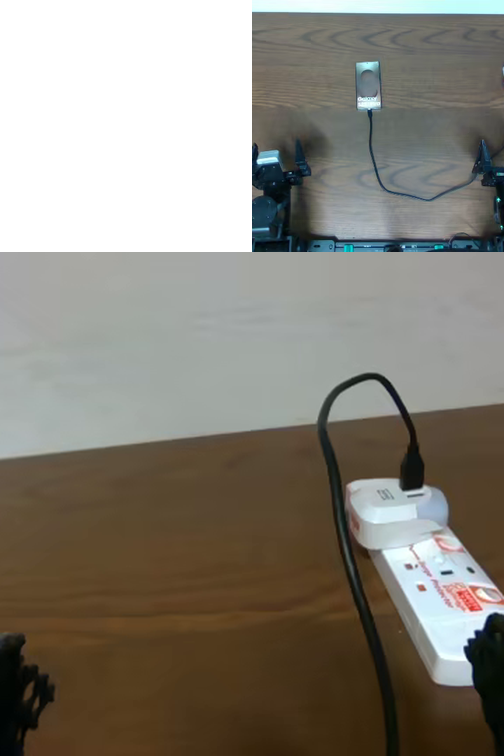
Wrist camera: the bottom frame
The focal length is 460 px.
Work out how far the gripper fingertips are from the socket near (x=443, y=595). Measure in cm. 24.0
